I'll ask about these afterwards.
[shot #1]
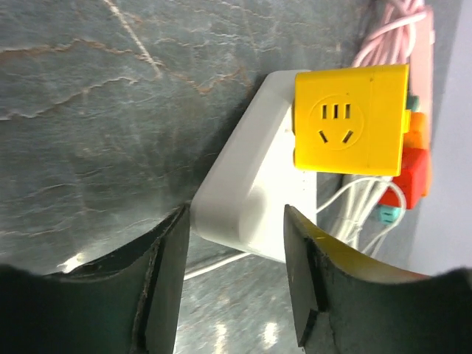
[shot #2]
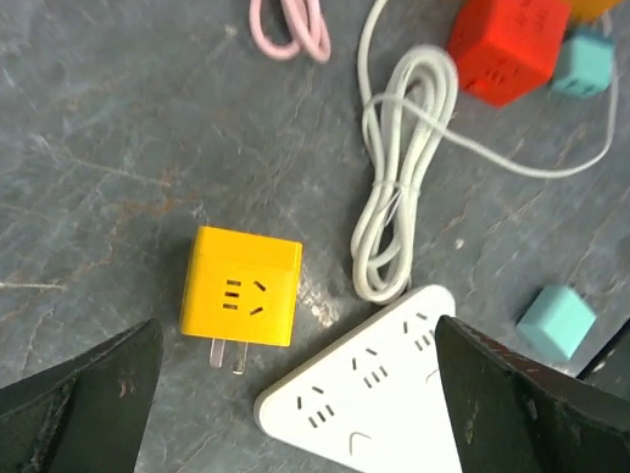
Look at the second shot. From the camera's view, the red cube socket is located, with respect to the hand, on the right.
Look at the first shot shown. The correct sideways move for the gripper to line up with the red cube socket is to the right.
